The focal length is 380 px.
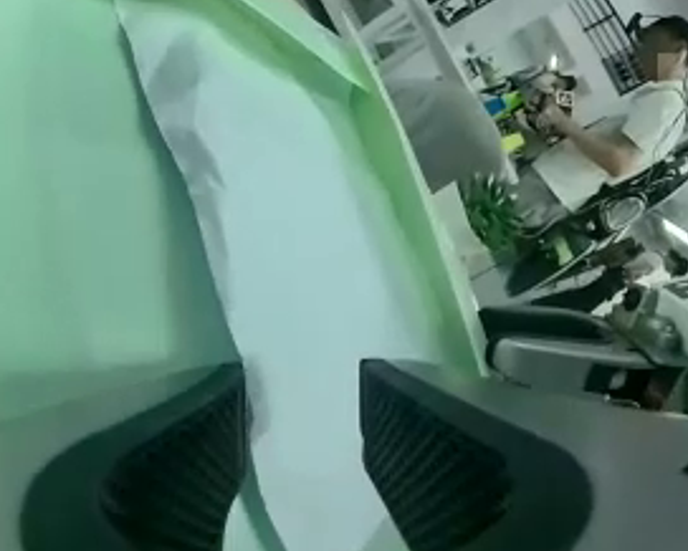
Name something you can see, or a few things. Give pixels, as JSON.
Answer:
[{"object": "sheet", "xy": [292, 223]}]

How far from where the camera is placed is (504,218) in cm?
31.1

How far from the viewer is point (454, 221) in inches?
12.23

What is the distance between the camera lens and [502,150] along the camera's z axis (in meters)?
0.785

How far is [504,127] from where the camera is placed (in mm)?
1381

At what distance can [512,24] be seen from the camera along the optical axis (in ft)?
7.300

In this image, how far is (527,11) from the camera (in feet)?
7.054

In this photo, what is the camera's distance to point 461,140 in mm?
780
